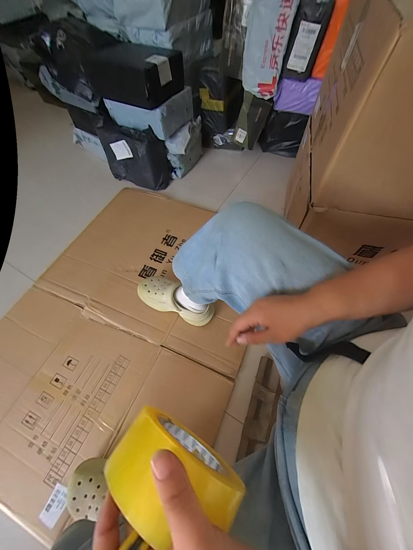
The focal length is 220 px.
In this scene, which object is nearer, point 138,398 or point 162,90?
point 138,398

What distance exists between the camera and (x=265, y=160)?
1.277 meters

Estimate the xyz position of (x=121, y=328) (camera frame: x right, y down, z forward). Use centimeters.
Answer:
(-30.2, 19.1, 79.2)

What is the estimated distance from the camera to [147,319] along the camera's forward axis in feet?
2.631

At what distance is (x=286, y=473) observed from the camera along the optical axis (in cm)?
26.2

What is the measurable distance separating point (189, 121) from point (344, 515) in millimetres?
1347

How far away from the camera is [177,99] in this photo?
0.948 meters

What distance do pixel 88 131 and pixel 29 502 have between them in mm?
1558

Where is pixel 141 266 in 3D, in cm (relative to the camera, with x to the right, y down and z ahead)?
(-27.0, -3.6, 91.6)

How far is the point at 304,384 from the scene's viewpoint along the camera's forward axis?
0.298 m

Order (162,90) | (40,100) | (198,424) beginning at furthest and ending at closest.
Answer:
(40,100) → (162,90) → (198,424)

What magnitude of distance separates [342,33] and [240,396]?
114.6cm

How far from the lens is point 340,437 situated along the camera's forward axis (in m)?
0.227

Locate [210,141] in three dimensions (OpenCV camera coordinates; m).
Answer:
(0.022, -0.783, 1.303)

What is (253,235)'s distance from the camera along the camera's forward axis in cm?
35.8

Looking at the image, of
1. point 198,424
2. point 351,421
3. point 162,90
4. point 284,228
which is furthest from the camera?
point 162,90

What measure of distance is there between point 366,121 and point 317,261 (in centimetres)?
30.5

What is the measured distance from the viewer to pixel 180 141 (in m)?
1.079

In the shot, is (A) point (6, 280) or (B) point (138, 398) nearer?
(B) point (138, 398)

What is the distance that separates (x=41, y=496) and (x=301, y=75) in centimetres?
166.2

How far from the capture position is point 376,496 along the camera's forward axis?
0.176 metres

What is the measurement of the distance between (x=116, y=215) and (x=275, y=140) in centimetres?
94.0

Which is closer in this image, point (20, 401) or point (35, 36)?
point (20, 401)
